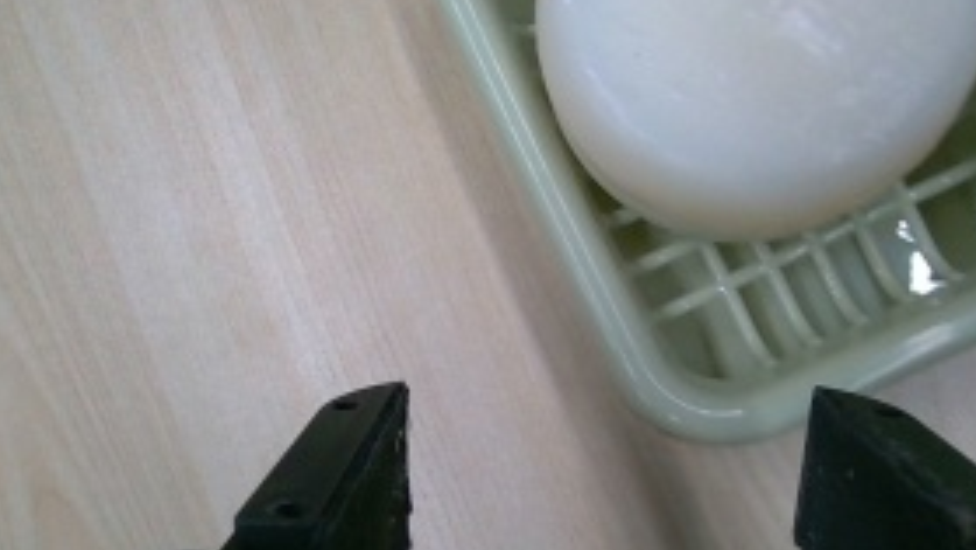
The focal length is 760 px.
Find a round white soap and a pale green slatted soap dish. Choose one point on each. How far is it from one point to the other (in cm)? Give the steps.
Round white soap: at (771, 85), depth ≈ 10.9 cm
Pale green slatted soap dish: at (715, 408), depth ≈ 12.8 cm
Offset across the image ≈ 4.7 cm
Depth offset = 12.8 − 10.9 = 1.9 cm
Straight-line distance = √(offset across the image² + depth offset²) = √(4.7² + 1.9²) = 5.1 cm
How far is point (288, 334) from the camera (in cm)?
16.6
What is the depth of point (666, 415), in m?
0.13
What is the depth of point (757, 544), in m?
0.16
